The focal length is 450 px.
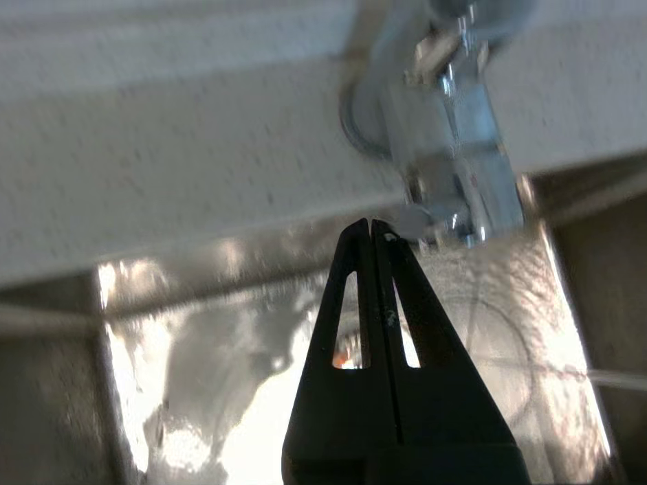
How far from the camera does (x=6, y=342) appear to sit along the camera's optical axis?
0.894 ft

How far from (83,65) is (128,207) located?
6.9 centimetres

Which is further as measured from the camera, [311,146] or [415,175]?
[311,146]

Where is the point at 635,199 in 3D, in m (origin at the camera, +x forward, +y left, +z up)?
(0.366, -0.262, 0.036)

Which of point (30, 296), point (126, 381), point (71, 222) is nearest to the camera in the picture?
point (71, 222)

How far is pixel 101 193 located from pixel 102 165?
0.014 meters

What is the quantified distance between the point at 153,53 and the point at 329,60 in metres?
0.088

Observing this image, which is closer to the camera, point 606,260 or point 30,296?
point 30,296

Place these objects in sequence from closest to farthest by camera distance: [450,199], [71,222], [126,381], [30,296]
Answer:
1. [450,199]
2. [71,222]
3. [30,296]
4. [126,381]

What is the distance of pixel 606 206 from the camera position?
0.395 meters

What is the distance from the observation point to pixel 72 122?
0.222m

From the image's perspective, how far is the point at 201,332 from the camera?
416 mm

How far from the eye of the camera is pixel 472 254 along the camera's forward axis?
1.526ft

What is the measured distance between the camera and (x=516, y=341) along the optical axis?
1.493 ft

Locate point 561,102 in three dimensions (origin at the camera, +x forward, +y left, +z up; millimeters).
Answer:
(268, -145, 85)

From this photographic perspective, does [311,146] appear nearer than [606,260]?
Yes

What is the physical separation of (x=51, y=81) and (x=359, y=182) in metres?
0.157

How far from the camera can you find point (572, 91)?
27.0 cm

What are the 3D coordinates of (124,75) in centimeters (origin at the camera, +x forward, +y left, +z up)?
(22.3, 9.8, 8.3)

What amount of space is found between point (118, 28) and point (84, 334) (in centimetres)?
27.1

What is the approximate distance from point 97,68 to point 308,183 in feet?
0.377

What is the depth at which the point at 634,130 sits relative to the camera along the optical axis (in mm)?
275

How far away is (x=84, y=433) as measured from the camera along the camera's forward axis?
1.132 feet
